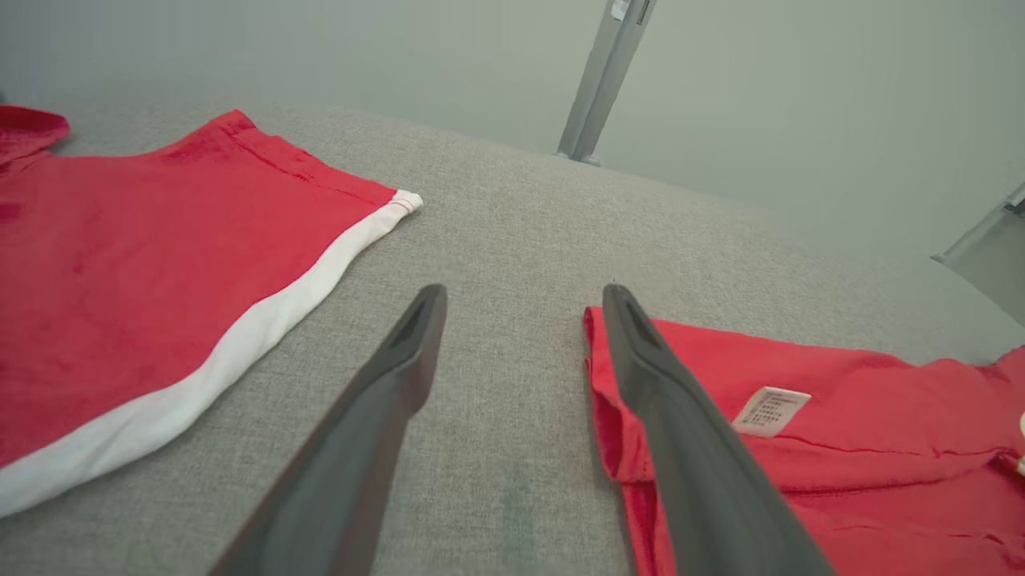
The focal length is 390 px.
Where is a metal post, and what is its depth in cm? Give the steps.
Location: (604, 79)
Edges: (584, 69), (622, 83)
Size in pixels = √((622 - 584)² + (83 - 69)²) = 40 px
Physical size ≈ 7.0 cm
Distance = focal length · physical size / size in pixels = 390 · 7.0 / 40 = 68.2 cm
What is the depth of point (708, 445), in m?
0.06
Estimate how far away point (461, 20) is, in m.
0.57
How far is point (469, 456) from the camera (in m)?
0.16
